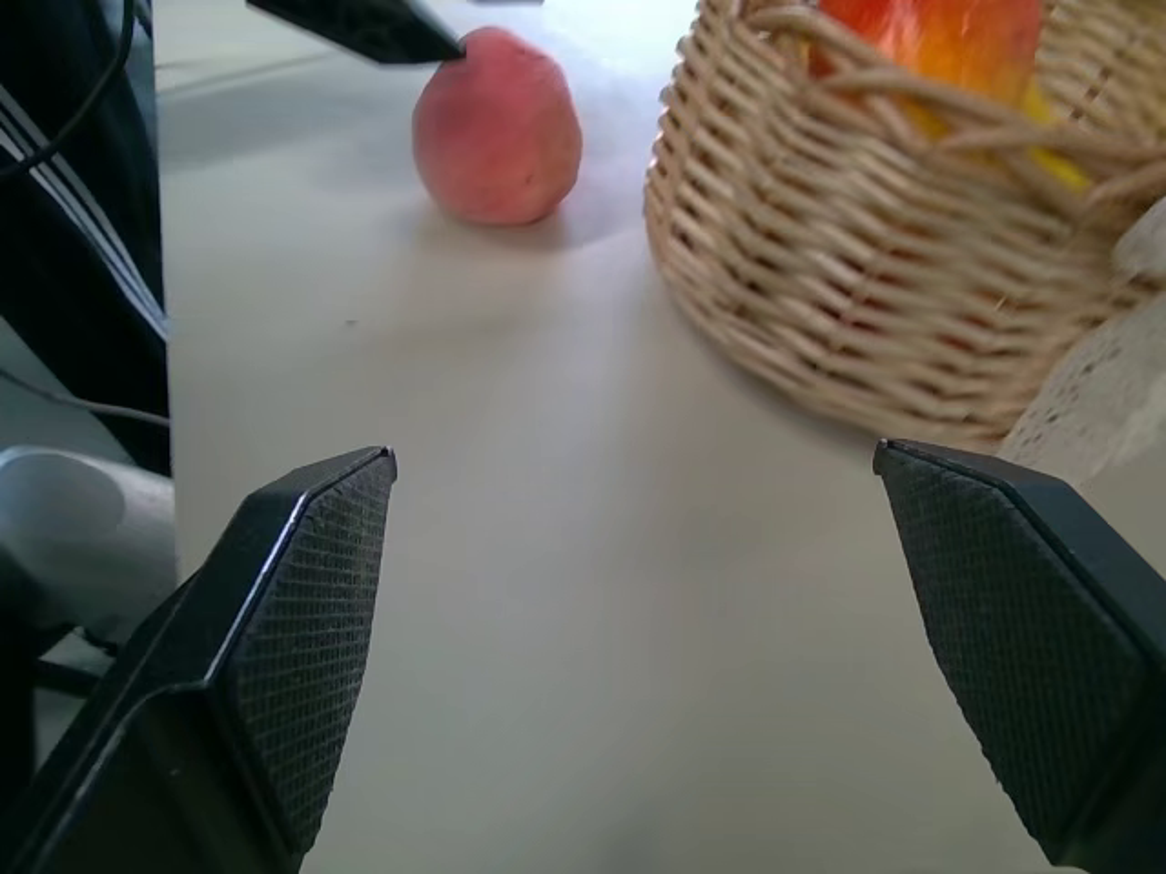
How broad is the peach at (496, 122)? Reply in plain English.
Somewhere near 6.3 centimetres.
Which has the lower depth value, the peach at (496, 122) or the basket at (904, 277)? Reply in plain English.
It's the basket.
